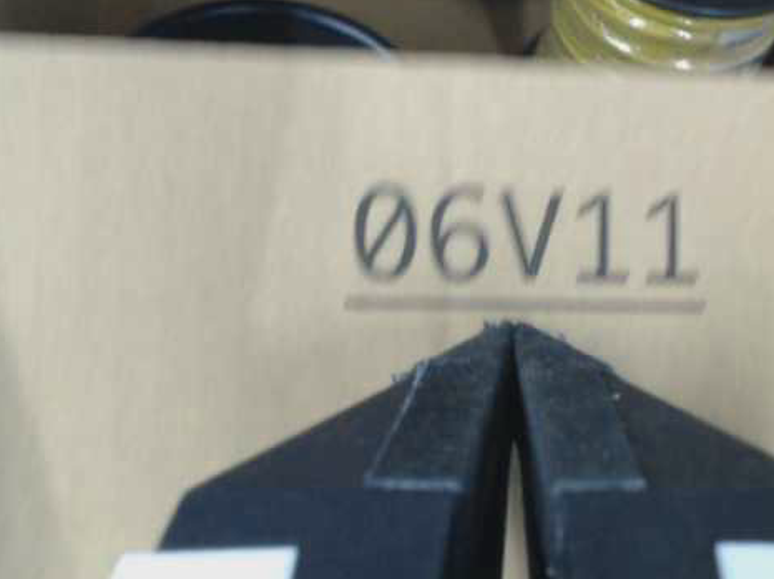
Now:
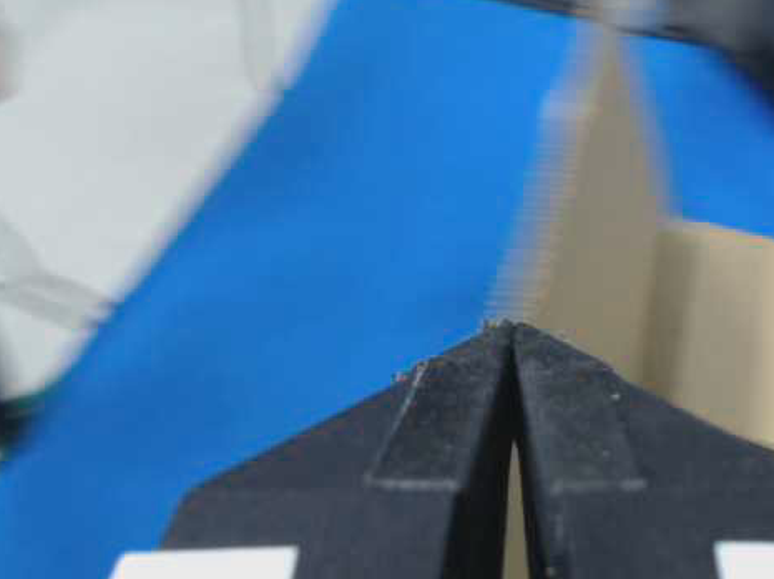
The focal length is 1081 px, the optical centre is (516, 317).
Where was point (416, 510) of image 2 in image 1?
on the gripper
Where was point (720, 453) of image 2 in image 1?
on the gripper
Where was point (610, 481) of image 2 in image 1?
on the gripper
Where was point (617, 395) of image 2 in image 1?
on the gripper
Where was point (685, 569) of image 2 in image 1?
on the gripper
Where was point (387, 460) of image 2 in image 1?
on the gripper
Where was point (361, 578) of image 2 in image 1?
on the gripper
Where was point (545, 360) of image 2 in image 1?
on the gripper
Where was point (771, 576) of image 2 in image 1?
on the gripper
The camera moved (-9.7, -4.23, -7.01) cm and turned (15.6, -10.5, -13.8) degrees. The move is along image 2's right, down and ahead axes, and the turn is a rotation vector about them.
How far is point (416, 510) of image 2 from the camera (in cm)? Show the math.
Same point in image 1: it moves with the camera, so can't triangulate
Depth by eye: about 9.4 cm
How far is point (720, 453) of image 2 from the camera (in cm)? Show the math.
Same point in image 1: it moves with the camera, so can't triangulate
Depth by eye: about 10.4 cm
